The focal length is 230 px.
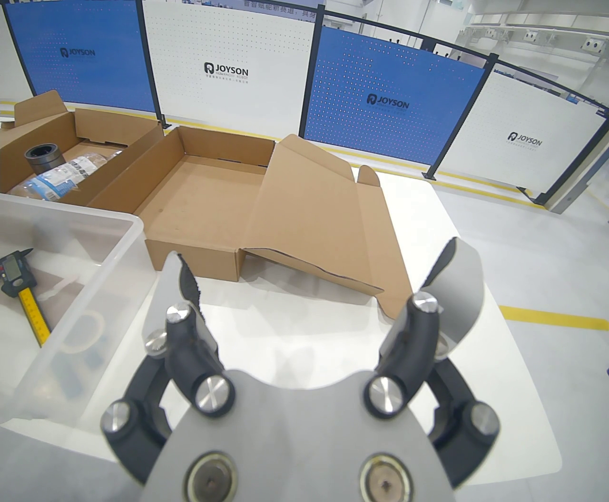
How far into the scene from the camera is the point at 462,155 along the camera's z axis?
2.370 metres

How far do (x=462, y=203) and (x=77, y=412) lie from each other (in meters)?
2.732

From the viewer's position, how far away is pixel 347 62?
1913 millimetres

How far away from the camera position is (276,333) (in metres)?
0.280

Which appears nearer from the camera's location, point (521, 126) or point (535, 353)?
point (535, 353)

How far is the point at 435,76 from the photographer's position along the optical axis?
1.904m

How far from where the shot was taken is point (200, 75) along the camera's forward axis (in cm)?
206.9

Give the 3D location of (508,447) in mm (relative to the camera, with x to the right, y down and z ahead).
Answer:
(231, 232, 227)

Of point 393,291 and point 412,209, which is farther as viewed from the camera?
point 412,209

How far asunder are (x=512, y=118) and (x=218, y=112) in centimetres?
290.4

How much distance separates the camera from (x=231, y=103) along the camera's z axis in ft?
7.350

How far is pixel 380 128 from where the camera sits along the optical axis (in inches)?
89.97

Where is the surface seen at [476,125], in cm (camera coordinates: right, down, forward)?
(169.1, -113.7, 213.2)

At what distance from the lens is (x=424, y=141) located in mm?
2330

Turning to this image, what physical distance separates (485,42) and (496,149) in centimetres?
132.4

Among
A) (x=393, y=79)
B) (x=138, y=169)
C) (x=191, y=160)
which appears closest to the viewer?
(x=138, y=169)

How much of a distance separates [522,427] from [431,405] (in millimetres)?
122

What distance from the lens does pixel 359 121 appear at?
7.414 ft

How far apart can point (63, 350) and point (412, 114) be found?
2.686 meters

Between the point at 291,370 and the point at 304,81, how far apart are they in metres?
2.416

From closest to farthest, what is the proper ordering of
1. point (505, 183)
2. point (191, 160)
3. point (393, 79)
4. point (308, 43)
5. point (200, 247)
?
point (200, 247) < point (191, 160) < point (308, 43) < point (393, 79) < point (505, 183)

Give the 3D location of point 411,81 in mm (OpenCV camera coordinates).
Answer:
(960, -1428, 1955)
